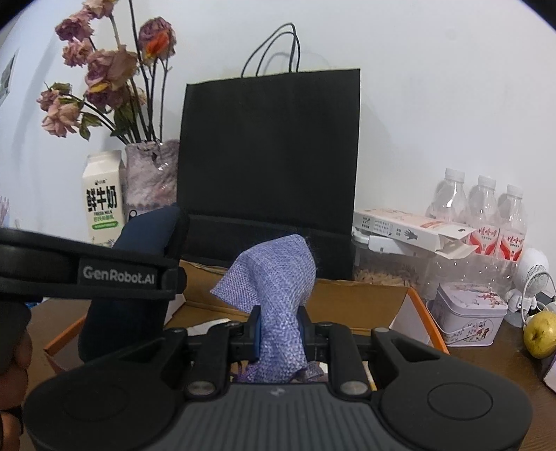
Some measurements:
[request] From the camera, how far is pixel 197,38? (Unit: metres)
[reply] Roughly 0.416 metres.
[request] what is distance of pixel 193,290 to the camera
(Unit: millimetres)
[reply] Roughly 348 millimetres.
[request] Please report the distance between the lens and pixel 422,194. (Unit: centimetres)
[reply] Roughly 37.2 centimetres.
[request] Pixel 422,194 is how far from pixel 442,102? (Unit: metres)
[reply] Roughly 0.161 metres.
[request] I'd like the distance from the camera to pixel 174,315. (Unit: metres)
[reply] Roughly 0.325 metres.
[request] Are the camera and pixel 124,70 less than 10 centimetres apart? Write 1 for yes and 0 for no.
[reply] 0
